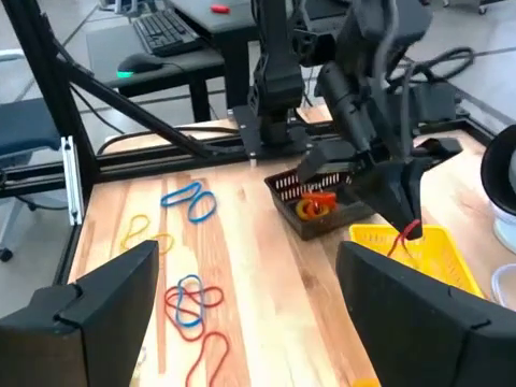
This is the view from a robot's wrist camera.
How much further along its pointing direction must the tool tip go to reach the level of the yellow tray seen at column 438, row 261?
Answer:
Along where the gripper points, the separation between its tips and the yellow tray seen at column 438, row 261 is 27.4 centimetres.
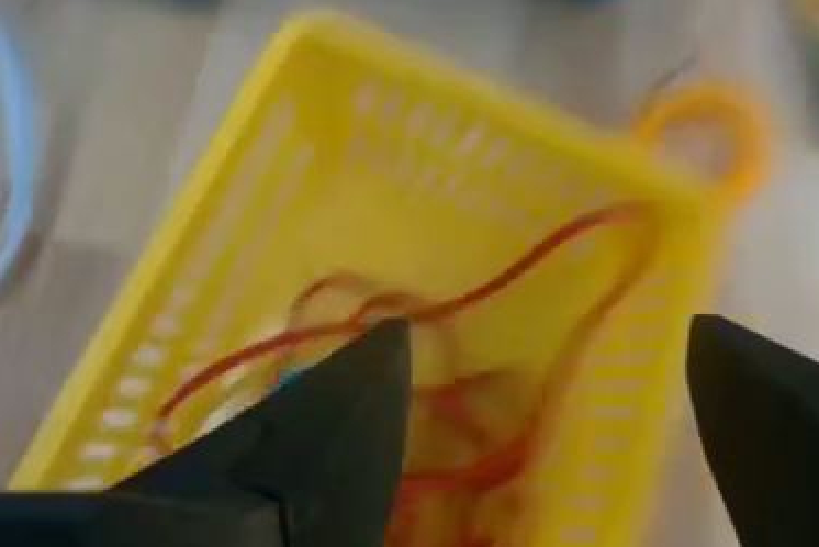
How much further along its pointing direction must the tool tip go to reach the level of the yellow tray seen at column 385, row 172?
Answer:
Along where the gripper points, the separation between its tips and the yellow tray seen at column 385, row 172 is 10.1 centimetres.
